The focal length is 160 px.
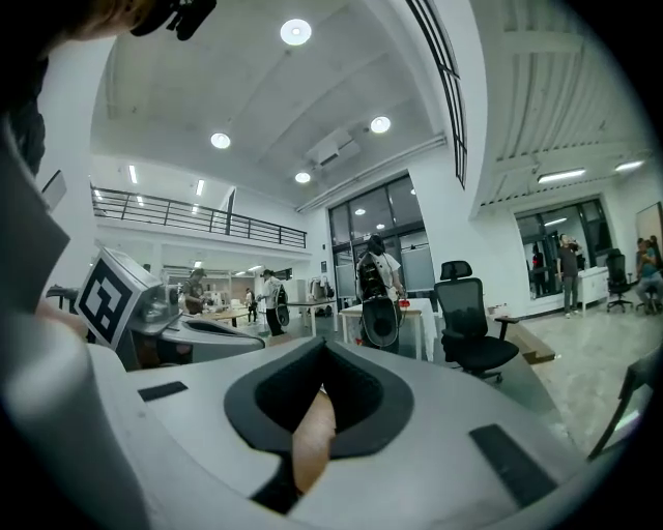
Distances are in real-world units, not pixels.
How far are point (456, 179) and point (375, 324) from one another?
4154 millimetres

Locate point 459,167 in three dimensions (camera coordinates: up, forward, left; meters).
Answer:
(2.132, 2.528, -2.929)

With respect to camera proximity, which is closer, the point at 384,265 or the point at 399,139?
the point at 384,265

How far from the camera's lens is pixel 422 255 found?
12.524 ft

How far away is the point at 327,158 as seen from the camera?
3.674 metres

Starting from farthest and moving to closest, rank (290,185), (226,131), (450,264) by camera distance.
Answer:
(290,185) → (226,131) → (450,264)

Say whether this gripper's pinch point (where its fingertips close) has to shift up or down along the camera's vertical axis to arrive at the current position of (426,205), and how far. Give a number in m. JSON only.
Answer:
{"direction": "up", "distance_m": 1.551}

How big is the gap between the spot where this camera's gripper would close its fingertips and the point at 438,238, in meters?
4.306

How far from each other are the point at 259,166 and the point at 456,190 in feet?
18.684

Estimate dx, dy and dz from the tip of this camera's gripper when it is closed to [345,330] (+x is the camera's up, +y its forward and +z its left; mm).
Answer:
(-802, 1769, -235)

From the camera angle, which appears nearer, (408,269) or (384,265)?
(384,265)

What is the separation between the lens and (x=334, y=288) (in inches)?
213.33

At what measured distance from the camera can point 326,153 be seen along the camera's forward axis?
364.6 cm

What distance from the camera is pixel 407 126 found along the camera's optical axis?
3.082m

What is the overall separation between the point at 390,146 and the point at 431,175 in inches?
57.45

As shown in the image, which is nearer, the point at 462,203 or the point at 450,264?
the point at 450,264

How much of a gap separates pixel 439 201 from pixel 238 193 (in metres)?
5.995

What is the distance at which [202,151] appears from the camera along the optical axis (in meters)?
3.078

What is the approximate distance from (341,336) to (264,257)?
11.371 ft

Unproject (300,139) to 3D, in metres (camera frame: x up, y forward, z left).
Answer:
(3.489, 3.696, 0.741)

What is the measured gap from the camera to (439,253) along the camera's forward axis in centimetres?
333.3

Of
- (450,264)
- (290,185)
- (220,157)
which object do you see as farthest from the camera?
(290,185)

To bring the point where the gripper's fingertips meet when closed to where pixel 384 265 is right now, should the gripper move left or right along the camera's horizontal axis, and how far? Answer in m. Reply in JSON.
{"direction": "right", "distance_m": 0.533}

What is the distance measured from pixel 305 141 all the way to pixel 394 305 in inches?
186.19

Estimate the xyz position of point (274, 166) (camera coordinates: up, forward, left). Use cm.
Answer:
(315.5, 446.8, 173.1)

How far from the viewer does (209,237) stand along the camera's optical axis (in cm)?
348.6

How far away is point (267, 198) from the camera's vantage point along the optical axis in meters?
5.267
